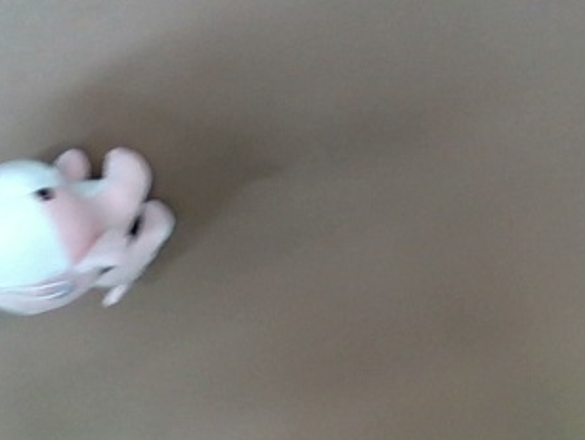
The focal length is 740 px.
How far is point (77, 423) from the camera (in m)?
0.822
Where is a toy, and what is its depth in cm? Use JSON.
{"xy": [44, 234], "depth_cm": 52.0}
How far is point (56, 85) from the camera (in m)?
0.626
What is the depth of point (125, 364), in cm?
76.7
